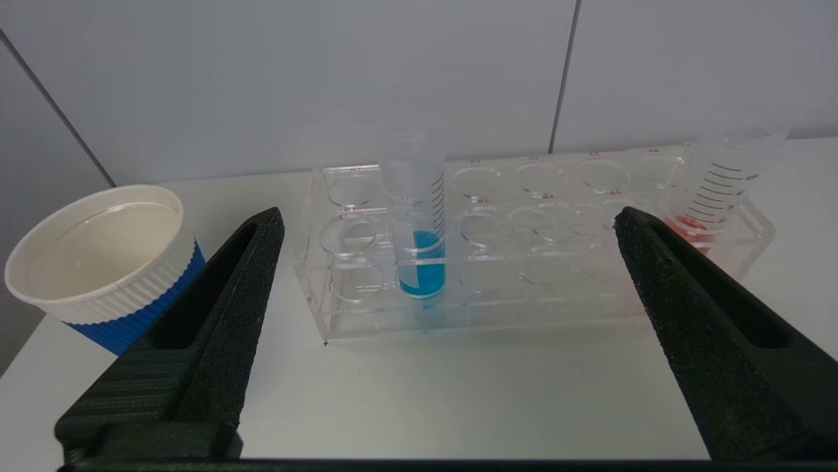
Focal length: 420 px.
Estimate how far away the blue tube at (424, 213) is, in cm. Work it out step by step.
True size ≈ 2.6 cm
Edge pixels: (390, 214), (444, 213)
Size in the image = √((444 - 390)² + (214 - 213)²) = 54 px
Distance = focal length × true size / size in the image = 420 × 2.6 / 54 = 20.2 cm
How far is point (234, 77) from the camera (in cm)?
32.7
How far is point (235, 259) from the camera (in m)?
0.10
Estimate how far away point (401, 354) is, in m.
0.28
